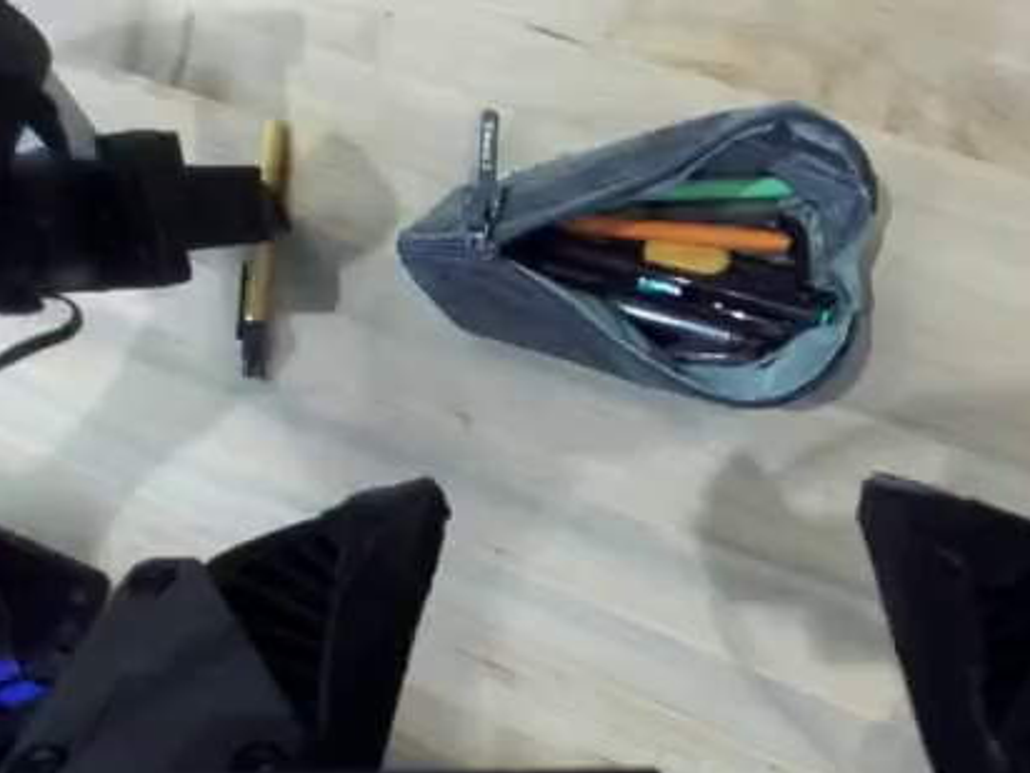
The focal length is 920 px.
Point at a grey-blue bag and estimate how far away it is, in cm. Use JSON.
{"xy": [781, 141], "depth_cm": 39.6}
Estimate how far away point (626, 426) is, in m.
0.49
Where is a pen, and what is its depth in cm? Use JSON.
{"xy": [276, 141], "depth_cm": 51.5}
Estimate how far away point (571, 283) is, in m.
0.45
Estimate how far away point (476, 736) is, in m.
0.51
